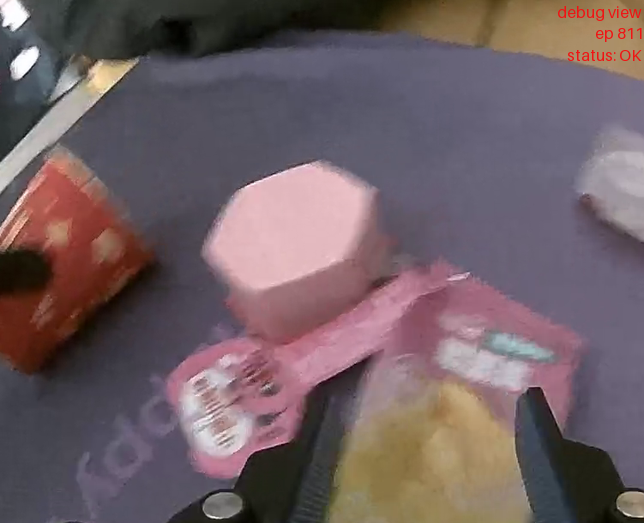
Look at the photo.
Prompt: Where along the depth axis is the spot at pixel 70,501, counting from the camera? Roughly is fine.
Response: I'd say 7 inches.

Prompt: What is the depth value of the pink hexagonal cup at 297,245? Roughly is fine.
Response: The depth is 7 inches.

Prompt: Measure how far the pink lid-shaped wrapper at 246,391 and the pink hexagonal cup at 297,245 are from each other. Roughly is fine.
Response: About 2 inches, straight-line.

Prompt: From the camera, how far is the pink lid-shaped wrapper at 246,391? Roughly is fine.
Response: I'd estimate 7 inches.

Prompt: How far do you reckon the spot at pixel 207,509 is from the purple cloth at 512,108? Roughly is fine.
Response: Looks like 9 inches.

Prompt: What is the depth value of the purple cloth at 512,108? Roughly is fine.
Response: Roughly 10 inches from the viewpoint.

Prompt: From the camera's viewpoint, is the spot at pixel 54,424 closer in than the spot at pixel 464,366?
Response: no

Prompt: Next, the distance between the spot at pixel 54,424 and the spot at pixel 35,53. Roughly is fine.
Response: approx 64 inches

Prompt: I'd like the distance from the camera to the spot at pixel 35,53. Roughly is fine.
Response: The camera is 56 inches from the spot at pixel 35,53.

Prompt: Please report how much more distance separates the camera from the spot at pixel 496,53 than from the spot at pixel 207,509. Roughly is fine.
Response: It's 8 inches deeper.

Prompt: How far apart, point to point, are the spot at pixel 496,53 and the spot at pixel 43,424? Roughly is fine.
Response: About 12 inches, straight-line.

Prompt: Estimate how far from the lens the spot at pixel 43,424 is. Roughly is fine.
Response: The spot at pixel 43,424 sits about 8 inches away.

